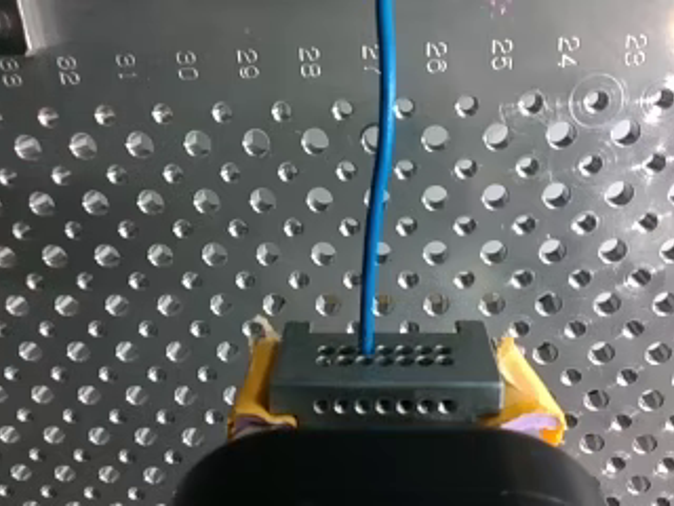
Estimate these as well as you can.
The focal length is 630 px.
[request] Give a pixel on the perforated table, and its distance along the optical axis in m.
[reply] <137, 211>, 0.231 metres
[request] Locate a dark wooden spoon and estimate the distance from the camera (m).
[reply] I can't answer that: there isn't a dark wooden spoon in the photo.
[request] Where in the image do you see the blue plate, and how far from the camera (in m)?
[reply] I don't see any blue plate in this image.
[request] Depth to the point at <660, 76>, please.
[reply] around 0.192 metres
